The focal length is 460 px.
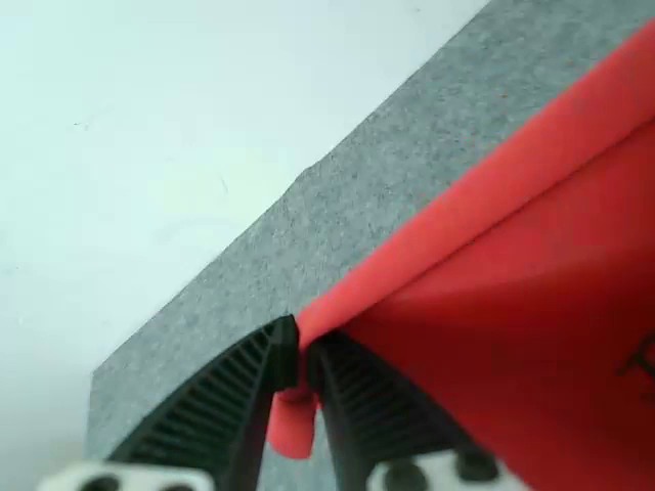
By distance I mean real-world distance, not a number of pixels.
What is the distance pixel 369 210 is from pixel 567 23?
0.188 m

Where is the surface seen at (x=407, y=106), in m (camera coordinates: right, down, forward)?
(0.070, -0.119, 0.395)

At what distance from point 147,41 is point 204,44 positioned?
4.1cm

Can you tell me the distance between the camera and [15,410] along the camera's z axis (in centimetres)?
59.8

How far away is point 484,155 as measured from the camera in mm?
322

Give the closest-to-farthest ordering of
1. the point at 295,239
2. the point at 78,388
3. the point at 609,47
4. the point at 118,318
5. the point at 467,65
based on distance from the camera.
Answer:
the point at 609,47 → the point at 467,65 → the point at 295,239 → the point at 118,318 → the point at 78,388

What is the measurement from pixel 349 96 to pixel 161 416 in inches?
14.58

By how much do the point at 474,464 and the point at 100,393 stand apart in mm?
572

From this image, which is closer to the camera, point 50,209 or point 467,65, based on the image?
point 467,65

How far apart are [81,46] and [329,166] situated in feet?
0.715

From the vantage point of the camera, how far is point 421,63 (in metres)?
0.405

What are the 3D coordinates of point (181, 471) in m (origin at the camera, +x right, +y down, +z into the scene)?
(-0.023, 0.036, 0.075)

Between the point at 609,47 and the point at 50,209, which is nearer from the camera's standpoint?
the point at 609,47

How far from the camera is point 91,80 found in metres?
0.360

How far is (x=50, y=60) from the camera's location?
344 millimetres

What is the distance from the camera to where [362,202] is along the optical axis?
38.1 cm

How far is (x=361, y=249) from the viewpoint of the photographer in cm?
35.9

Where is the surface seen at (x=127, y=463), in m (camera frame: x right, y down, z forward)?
(-0.033, 0.036, 0.076)

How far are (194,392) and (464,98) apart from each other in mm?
325

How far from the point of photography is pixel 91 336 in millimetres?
541

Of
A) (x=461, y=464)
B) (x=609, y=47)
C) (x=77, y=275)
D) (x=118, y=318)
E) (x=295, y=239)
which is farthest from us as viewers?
(x=118, y=318)

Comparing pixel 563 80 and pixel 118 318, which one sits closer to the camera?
pixel 563 80

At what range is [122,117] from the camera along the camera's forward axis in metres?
0.383
